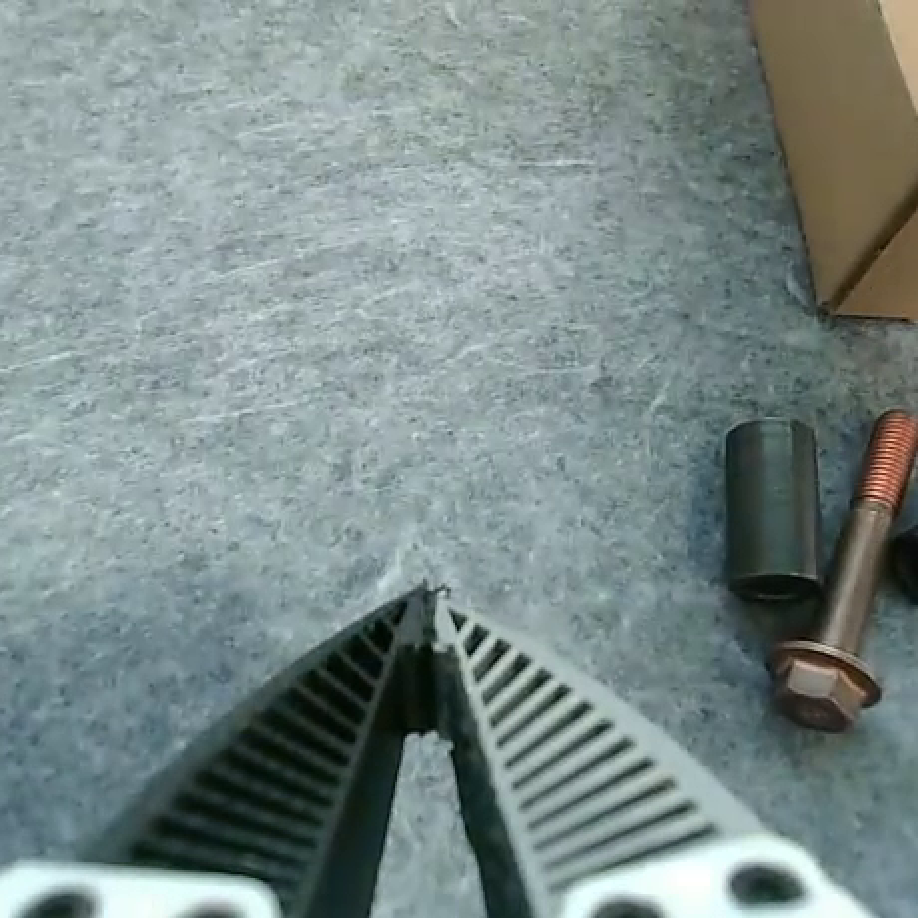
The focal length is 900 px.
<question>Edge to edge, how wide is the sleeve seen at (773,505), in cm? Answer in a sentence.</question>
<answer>A grasp on the sleeve seen at (773,505) requires a jaw opening of about 1.7 centimetres.</answer>
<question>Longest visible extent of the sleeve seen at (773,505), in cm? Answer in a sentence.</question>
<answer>Based on the photo, the length of the sleeve seen at (773,505) is estimated at 3.6 centimetres.</answer>
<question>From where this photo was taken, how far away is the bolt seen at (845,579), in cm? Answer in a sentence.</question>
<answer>The estimated depth of the bolt seen at (845,579) from the camera is 17.3 centimetres.</answer>
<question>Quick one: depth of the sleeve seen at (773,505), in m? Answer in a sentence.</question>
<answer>The camera sees the sleeve seen at (773,505) at a depth of 0.173 metres.</answer>
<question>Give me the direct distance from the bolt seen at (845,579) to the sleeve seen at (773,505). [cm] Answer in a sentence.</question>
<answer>From the bolt seen at (845,579) to the sleeve seen at (773,505) it is 2.0 centimetres.</answer>
